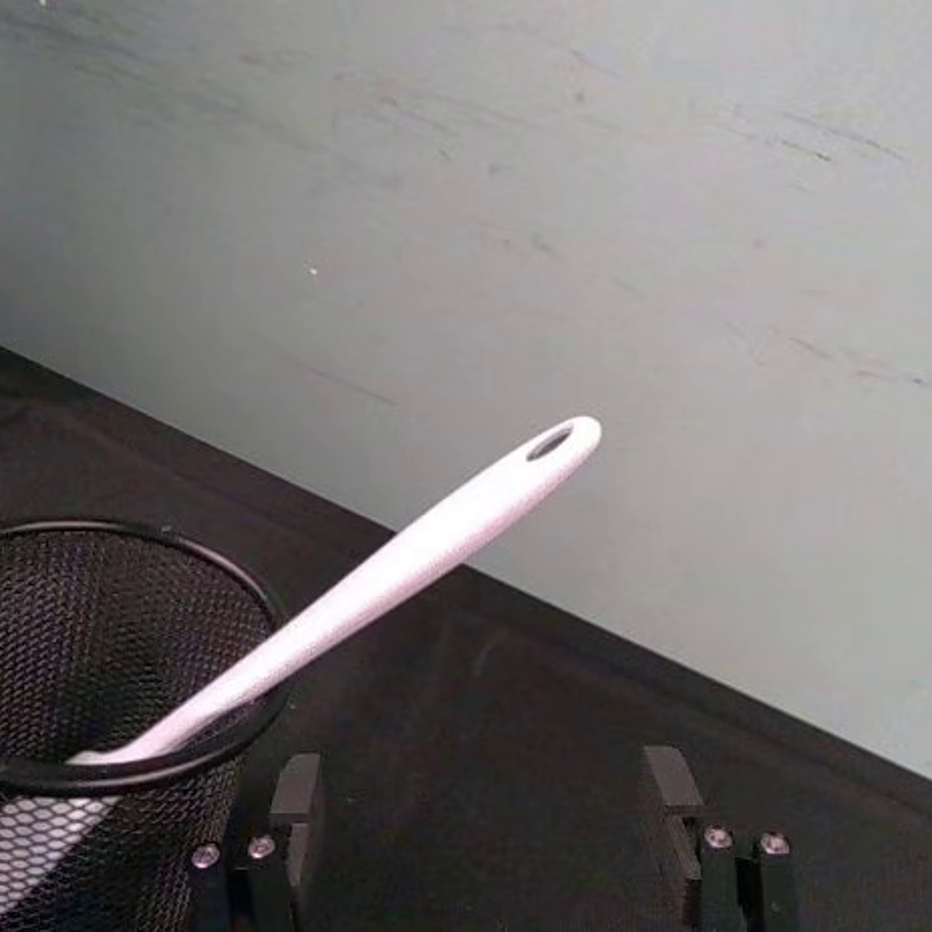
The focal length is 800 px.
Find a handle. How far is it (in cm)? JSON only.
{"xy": [480, 512], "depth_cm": 15.8}
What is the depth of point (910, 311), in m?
0.602
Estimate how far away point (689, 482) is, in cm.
70.2
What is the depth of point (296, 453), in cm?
81.9
